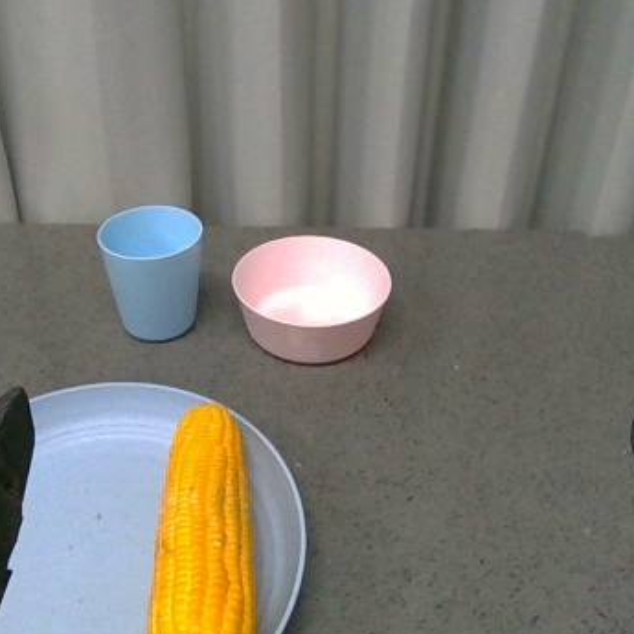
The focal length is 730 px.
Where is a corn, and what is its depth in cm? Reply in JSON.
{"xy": [204, 537], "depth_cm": 34.6}
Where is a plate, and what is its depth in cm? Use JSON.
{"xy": [83, 530], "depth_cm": 40.6}
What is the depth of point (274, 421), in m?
0.482
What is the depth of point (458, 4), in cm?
63.8
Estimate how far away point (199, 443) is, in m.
0.401
